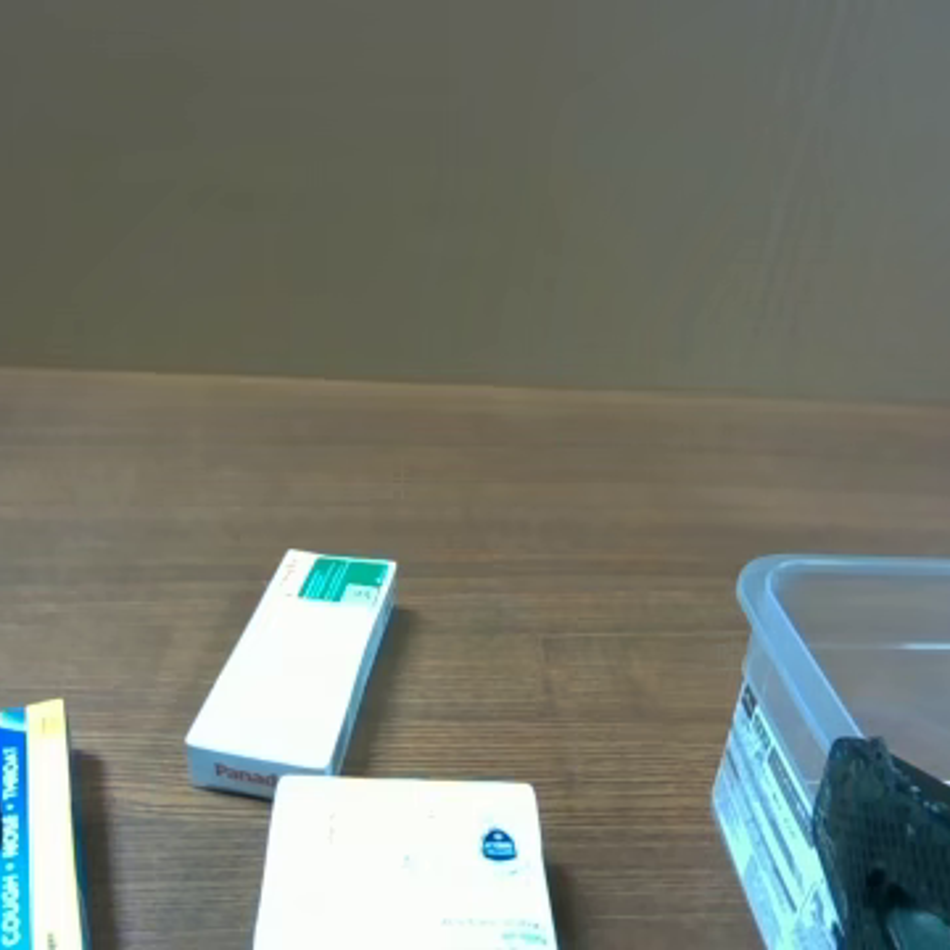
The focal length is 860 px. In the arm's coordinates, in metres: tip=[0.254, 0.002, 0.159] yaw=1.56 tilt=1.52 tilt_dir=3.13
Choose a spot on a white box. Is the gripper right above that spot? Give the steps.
White box: at (278, 716)
Spot straight below the gripper: below the image
Error right in the image: about -0.037 m
Error up in the image: about 0.155 m
Image right, in the arm's axes = (cos(yaw), sin(yaw)) = (cos(1.56), sin(1.56)) = (0.011, 1.000)
Image up, in the arm's axes = (-sin(yaw), cos(yaw)) = (-1.000, 0.011)
Move = error right * image right + error up * image up = -0.037 * (0.011, 1.000) + 0.155 * (-1.000, 0.011) = (-0.155, -0.035) m
New position = tip + move = (0.254, 0.002) + (-0.155, -0.035) = (0.099, -0.033) m
Distance to move = sqrt((-0.155)^2 + (-0.035)^2) = 0.159 m
Lined up (within 0.02 m)? 0.159 >= 0.02, so no
